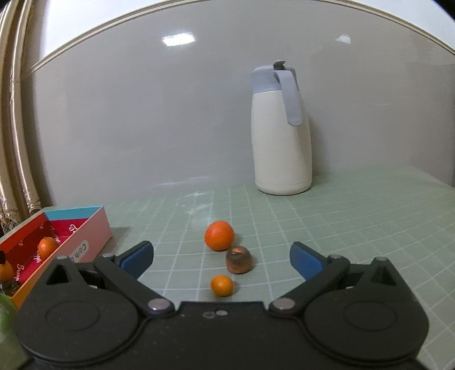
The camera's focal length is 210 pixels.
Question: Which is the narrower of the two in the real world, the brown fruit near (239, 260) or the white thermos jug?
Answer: brown fruit

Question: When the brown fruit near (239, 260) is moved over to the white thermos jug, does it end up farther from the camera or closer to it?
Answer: farther

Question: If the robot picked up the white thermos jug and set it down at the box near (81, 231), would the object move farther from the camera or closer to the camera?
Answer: closer

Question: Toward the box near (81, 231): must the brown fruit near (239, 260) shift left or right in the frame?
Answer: left

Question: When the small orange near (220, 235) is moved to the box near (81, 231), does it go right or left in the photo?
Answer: left

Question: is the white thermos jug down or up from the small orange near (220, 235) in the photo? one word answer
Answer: up

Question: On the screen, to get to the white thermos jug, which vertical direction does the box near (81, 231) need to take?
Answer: up

